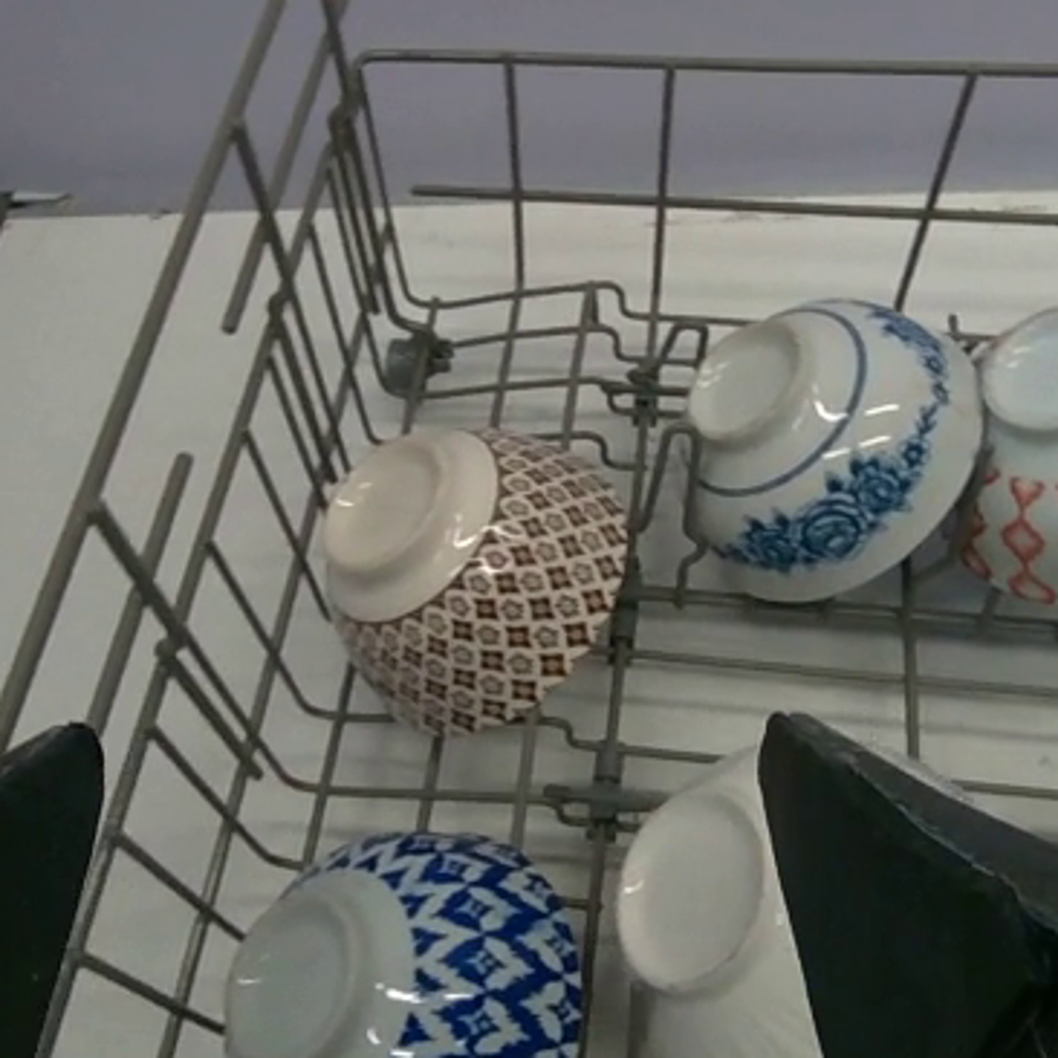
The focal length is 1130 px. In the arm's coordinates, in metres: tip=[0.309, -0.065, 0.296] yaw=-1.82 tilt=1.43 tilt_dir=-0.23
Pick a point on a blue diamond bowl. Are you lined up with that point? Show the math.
Blue diamond bowl: pixel (420, 1021)
Spot straight below the gripper: (519, 1014)
Gap right in the image ~ -0.025 m
Gap up in the image ~ -0.003 m
Image right, in the arm's axes = (cos(yaw), sin(yaw)) = (cos(-1.82), sin(-1.82)) = (-0.247, -0.969)
Image up, in the arm's axes = (-sin(yaw), cos(yaw)) = (0.969, -0.247)
Move = gap right * image right + gap up * image up = -0.025 * (-0.247, -0.969) + (-0.003) * (0.969, -0.247) = (0.003, 0.025) m
Target = tip + move = (0.309, -0.065) + (0.003, 0.025) = (0.312, -0.040) m
Length of the move = sqrt(0.003**2 + 0.025**2) = 0.025 m
Lined up (within 0.02 m)? 0.025 >= 0.02, so no
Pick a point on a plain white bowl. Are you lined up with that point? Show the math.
Plain white bowl: pixel (738, 964)
Spot straight below the gripper: (519, 1014)
Gap right in the image ~ 0.056 m
Gap up in the image ~ 0.009 m
Image right, in the arm's axes = (cos(yaw), sin(yaw)) = (cos(-1.82), sin(-1.82)) = (-0.247, -0.969)
Image up, in the arm's axes = (-sin(yaw), cos(yaw)) = (0.969, -0.247)
Move = gap right * image right + gap up * image up = 0.056 * (-0.247, -0.969) + 0.009 * (0.969, -0.247) = (-0.005, -0.056) m
Target = tip + move = (0.309, -0.065) + (-0.005, -0.056) = (0.304, -0.121) m
Length of the move = sqrt((-0.005)**2 + (-0.056)**2) = 0.056 m
Lined up (within 0.02 m)? 0.056 >= 0.02, so no
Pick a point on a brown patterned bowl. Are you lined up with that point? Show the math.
Brown patterned bowl: pixel (478, 573)
Spot straight below the gripper: (519, 1014)
Gap right in the image ~ -0.011 m
Gap up in the image ~ 0.131 m
Image right, in the arm's axes = (cos(yaw), sin(yaw)) = (cos(-1.82), sin(-1.82)) = (-0.247, -0.969)
Image up, in the arm's axes = (-sin(yaw), cos(yaw)) = (0.969, -0.247)
Move = gap right * image right + gap up * image up = -0.011 * (-0.247, -0.969) + 0.131 * (0.969, -0.247) = (0.130, -0.022) m
Target = tip + move = (0.309, -0.065) + (0.130, -0.022) = (0.439, -0.087) m
Length of the move = sqrt(0.130**2 + (-0.022)**2) = 0.132 m
Lined up (within 0.02 m)? 0.132 >= 0.02, so no
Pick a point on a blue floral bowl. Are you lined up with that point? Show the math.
Blue floral bowl: pixel (825, 443)
Spot straight below the gripper: (519, 1014)
Gap right in the image ~ 0.106 m
Gap up in the image ~ 0.177 m
Image right, in the arm's axes = (cos(yaw), sin(yaw)) = (cos(-1.82), sin(-1.82)) = (-0.247, -0.969)
Image up, in the arm's axes = (-sin(yaw), cos(yaw)) = (0.969, -0.247)
Move = gap right * image right + gap up * image up = 0.106 * (-0.247, -0.969) + 0.177 * (0.969, -0.247) = (0.145, -0.146) m
Target = tip + move = (0.309, -0.065) + (0.145, -0.146) = (0.454, -0.211) m
Length of the move = sqrt(0.145**2 + (-0.146)**2) = 0.206 m
Lined up (within 0.02 m)? 0.206 >= 0.02, so no
